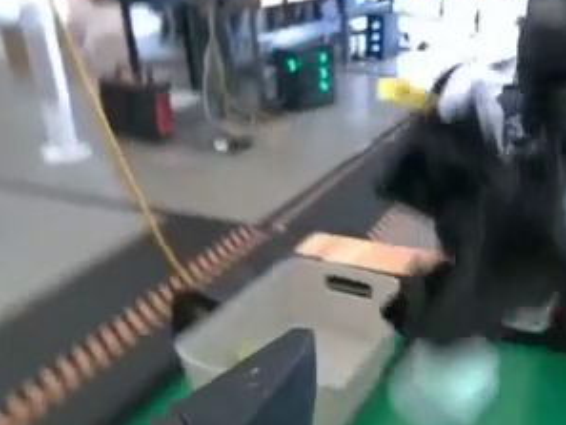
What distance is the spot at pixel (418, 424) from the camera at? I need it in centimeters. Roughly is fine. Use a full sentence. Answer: Seen from the camera, the spot at pixel (418, 424) lies at a depth of 52 cm.
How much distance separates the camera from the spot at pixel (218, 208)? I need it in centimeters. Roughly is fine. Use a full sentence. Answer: Along the camera's viewing axis, the spot at pixel (218, 208) is 322 cm out.
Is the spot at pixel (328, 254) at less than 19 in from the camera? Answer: no
